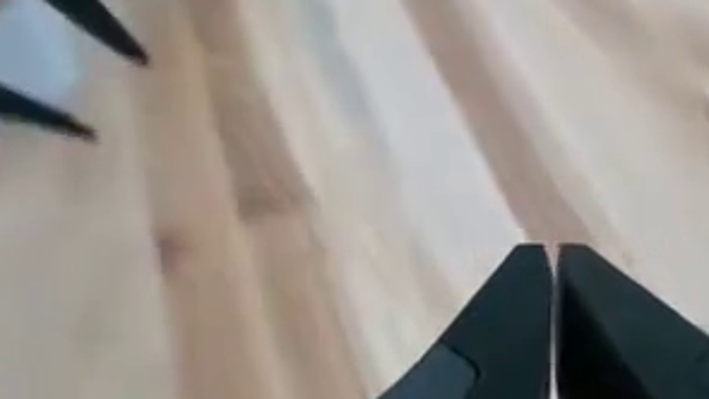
For this photo, is the point at (534, 306) or the point at (183, 135) closer to the camera?
Answer:
the point at (534, 306)
What's the range from the camera to the point at (700, 39)?
Answer:
434 mm
how far away is the point at (54, 335) from the camera in this shot
Answer:
405 mm
Please report the distance between the lens and the point at (44, 366).
Answer:
396 mm
